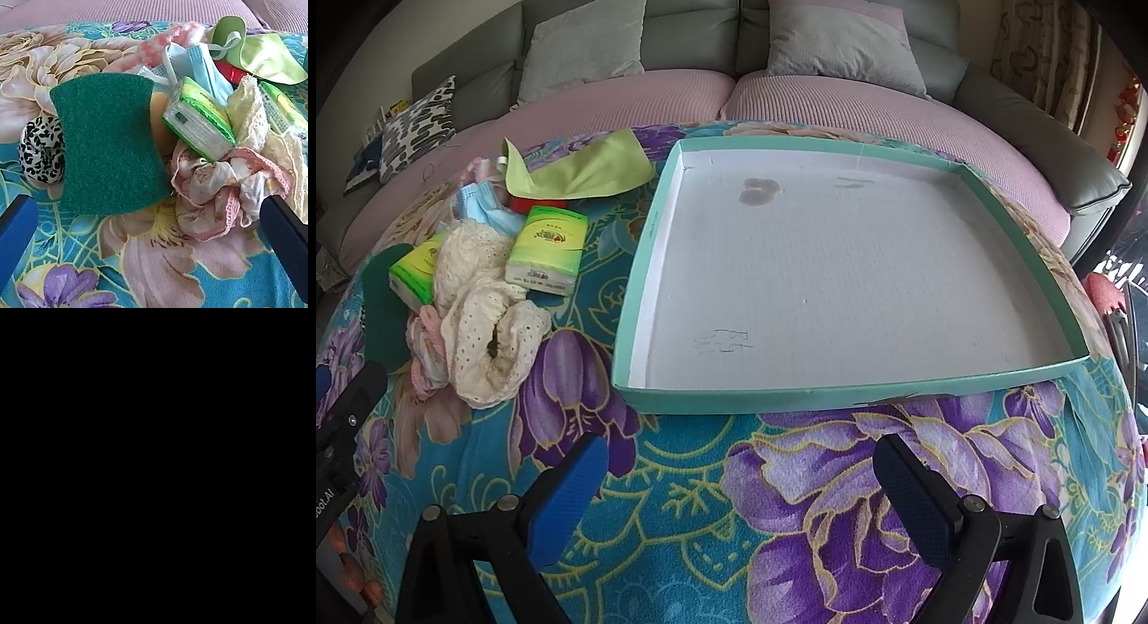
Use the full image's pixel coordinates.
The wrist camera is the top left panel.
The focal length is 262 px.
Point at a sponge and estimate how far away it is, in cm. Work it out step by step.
Location: (108, 144)
Edge pixels: (103, 73), (118, 215)
Size in pixels = √((118 - 103)² + (215 - 73)²) = 143 px
Real size ≈ 9.8 cm
Distance from the camera = focal length × real size / size in pixels = 262 × 9.8 / 143 = 18.0 cm
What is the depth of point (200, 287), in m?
0.135
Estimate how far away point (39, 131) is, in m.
0.183
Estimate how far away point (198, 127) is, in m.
0.157
